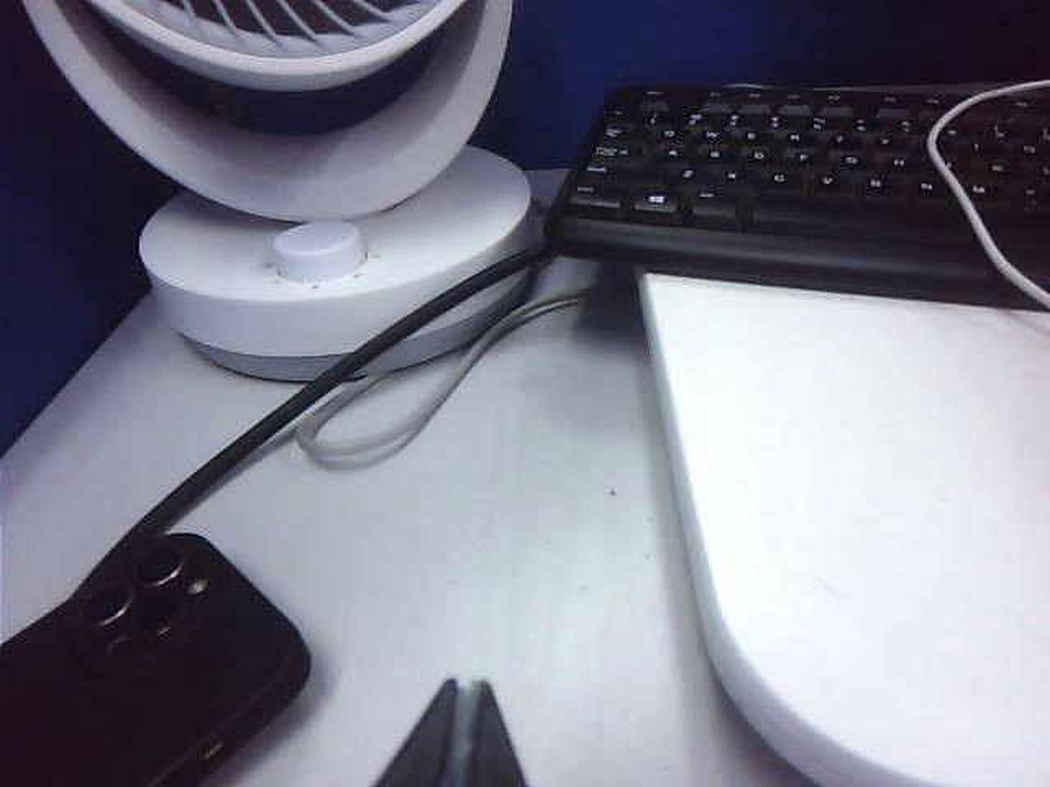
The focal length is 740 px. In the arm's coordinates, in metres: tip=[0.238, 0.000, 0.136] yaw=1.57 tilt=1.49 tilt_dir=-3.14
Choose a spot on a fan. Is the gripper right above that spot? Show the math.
Fan: at (301, 241)
Spot straight below the gripper: below the picture
Gap right in the picture ≈ -0.106 m
Gap up in the picture ≈ 0.267 m
Picture right, in the arm's axes = (cos(yaw), sin(yaw)) = (cos(1.57), sin(1.57)) = (0.001, 1.000)
Picture up, in the arm's axes = (-sin(yaw), cos(yaw)) = (-1.000, 0.001)
Move = gap right × picture right + gap up × picture up = -0.106 × (0.001, 1.000) + 0.267 × (-1.000, 0.001) = (-0.267, -0.106) m
Target = tip + move = (0.238, 0.000) + (-0.267, -0.106) = (-0.029, -0.106) m
Length of the move = √((-0.267)² + (-0.106)²) = 0.287 m
Lined up (within 0.02 m)? 0.287 ≥ 0.02, so no
